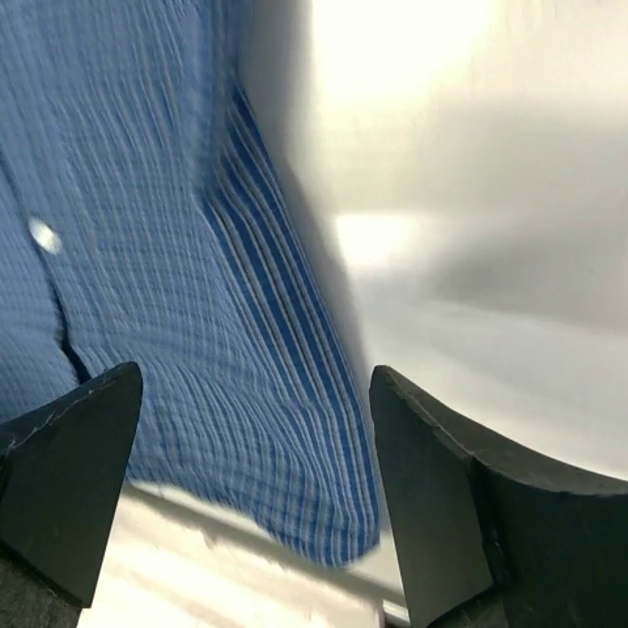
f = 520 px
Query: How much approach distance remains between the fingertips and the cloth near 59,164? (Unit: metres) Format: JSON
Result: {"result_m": 0.103}
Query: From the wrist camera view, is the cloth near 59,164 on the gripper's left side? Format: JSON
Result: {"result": true}
